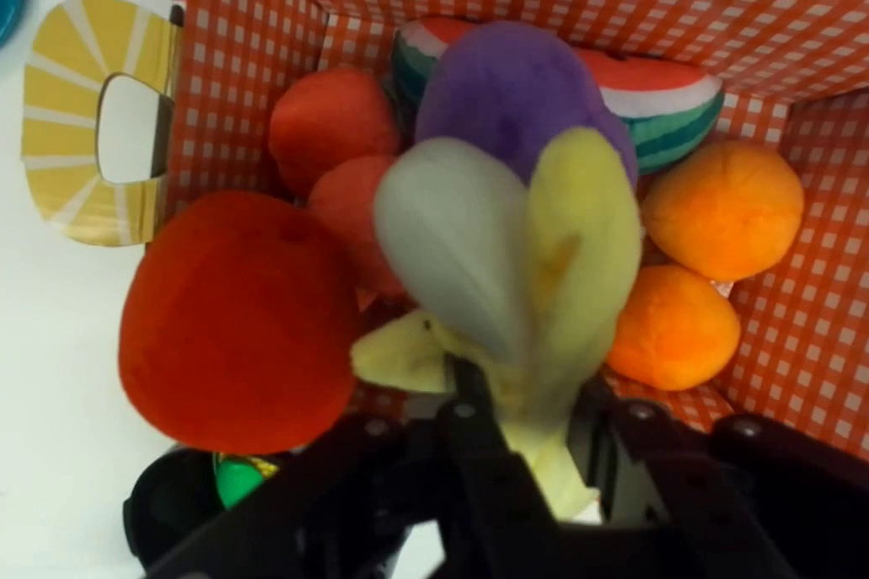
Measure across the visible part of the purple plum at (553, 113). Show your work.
True size ≈ 6.6 cm
Endpoints: (435, 70), (631, 143)
Size in pixels = √((631 − 435)² + (143 − 70)²) = 209 px
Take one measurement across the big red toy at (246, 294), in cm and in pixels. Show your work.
True size ≈ 7.8 cm
Endpoints: (223, 453), (262, 193)
Size in pixels = √((262 − 223)² + (453 − 193)²) = 263 px
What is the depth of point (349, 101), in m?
0.233
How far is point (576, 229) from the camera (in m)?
0.134
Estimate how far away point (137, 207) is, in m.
0.206
